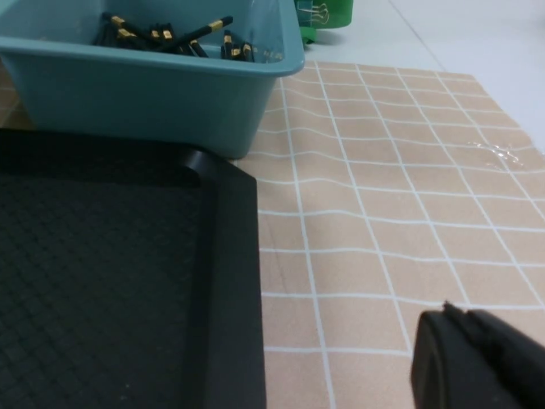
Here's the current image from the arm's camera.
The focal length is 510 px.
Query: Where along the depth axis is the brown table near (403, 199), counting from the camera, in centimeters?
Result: The brown table near (403, 199) sits about 40.6 centimeters away.
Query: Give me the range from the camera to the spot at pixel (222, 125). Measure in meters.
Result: I'd estimate 0.391 meters.
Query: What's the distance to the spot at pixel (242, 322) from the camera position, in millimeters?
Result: It's about 252 millimeters away.
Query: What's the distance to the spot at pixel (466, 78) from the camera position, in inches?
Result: Around 24.8 inches.
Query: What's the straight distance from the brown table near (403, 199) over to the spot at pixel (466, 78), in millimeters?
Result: Roughly 298 millimeters in a straight line.
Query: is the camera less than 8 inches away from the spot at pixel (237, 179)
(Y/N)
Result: N
